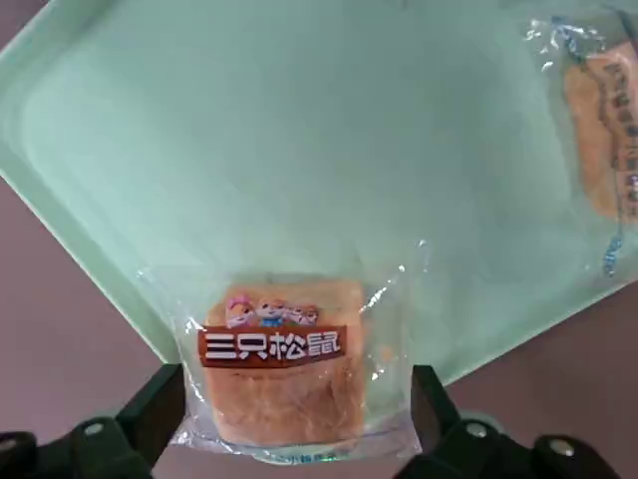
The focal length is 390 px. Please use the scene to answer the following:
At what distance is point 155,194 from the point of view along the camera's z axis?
0.204 m

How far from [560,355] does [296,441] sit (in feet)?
0.485

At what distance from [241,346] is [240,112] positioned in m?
0.113

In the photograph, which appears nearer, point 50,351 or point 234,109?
point 234,109

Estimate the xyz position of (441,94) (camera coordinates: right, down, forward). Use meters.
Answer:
(0.056, -0.070, 0.180)

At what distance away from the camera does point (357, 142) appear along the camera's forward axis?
189mm

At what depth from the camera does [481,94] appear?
0.585ft

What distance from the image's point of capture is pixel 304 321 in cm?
18.4

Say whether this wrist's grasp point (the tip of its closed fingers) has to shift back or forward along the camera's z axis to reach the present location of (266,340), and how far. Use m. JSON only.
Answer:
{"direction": "forward", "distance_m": 0.024}

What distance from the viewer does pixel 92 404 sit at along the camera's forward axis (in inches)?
9.56

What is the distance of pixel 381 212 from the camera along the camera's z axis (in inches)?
7.71

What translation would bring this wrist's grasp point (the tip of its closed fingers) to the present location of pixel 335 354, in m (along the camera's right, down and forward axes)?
(0.015, 0.002, 0.030)

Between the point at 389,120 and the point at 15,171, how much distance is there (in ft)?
0.645

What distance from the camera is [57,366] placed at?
0.238 m

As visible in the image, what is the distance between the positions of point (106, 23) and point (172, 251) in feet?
0.380

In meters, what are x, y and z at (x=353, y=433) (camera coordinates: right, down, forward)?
(0.017, 0.096, 0.195)

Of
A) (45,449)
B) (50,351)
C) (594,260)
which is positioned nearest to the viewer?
(45,449)

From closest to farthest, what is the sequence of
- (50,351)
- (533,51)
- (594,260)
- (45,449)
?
1. (45,449)
2. (533,51)
3. (594,260)
4. (50,351)

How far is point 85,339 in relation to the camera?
9.11 inches

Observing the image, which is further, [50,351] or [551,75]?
[50,351]

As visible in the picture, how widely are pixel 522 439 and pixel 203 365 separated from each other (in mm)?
186

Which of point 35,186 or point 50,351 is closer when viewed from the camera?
point 35,186

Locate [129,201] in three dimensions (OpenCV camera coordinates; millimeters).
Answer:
(-103, -24, 206)

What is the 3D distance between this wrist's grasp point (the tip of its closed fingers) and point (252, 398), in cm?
4.7

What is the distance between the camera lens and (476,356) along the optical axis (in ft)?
0.693

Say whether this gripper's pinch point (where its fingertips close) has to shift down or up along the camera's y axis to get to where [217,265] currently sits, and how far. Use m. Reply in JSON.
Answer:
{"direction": "up", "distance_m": 0.039}

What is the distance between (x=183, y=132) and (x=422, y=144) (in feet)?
0.389
